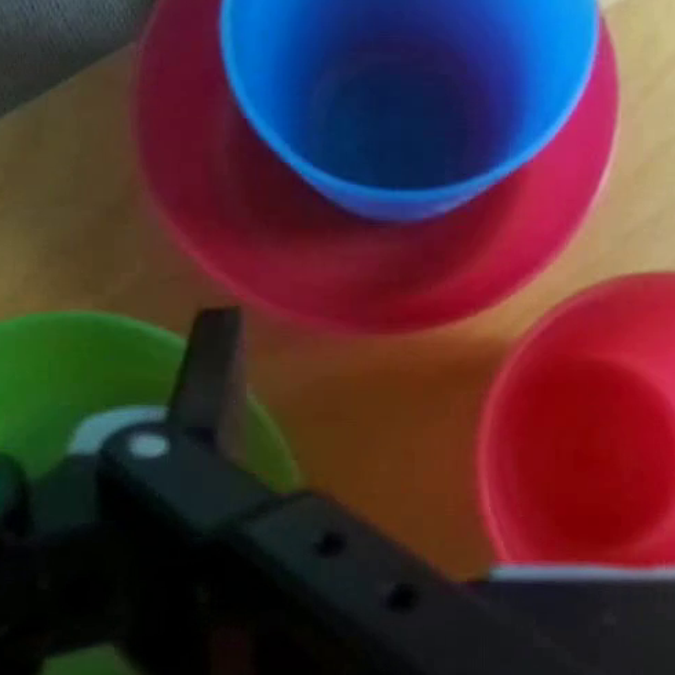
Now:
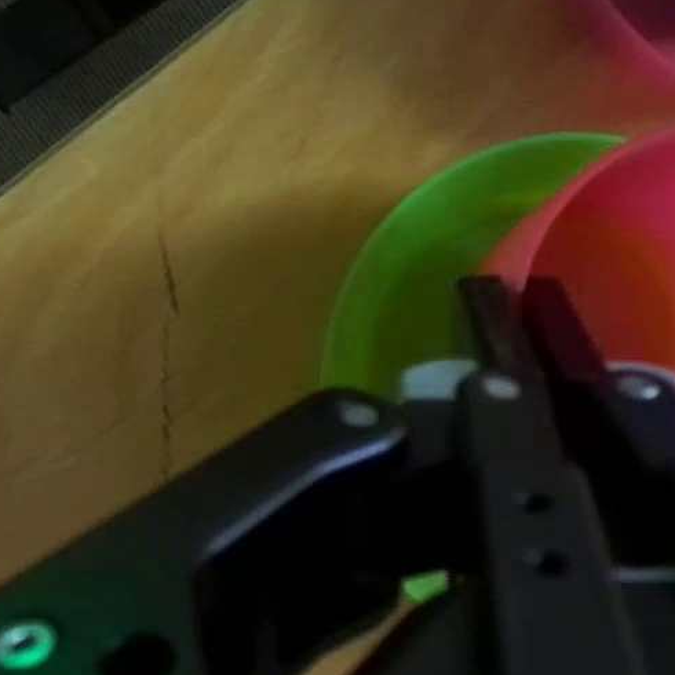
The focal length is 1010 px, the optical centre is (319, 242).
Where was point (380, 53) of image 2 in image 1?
[37, 218]
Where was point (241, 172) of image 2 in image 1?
out of view
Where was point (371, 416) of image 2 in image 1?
on the gripper
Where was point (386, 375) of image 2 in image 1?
out of view
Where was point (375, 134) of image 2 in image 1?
[16, 291]
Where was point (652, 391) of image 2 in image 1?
on the gripper
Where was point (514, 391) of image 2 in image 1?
on the gripper
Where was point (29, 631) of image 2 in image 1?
on the gripper
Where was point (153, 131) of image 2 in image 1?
out of view
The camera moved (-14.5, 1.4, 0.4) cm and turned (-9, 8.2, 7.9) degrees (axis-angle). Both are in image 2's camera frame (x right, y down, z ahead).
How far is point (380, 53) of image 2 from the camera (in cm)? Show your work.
Match in image 1: (37, 218)
Lens distortion: small
With the camera's turn undone = (37, 218) rotated by (9, -8.2, -7.9) degrees = (-143, 104)
Shift in x = -143 - 380 = -523 px
Pixels from centre = -143 - 319 = -462 px
Depth = (focal length * move right - pixels from centre * move ahead) / shift = (1010 * (-14.5) - (-462) * 0.4) / (-523) = (-14645 - (-184.8)) / (-523) = -14460.2 / (-523) = 27.6 cm
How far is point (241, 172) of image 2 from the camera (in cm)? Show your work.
Match in image 1: out of view, so can't triangulate
Depth by eye: about 27.3 cm
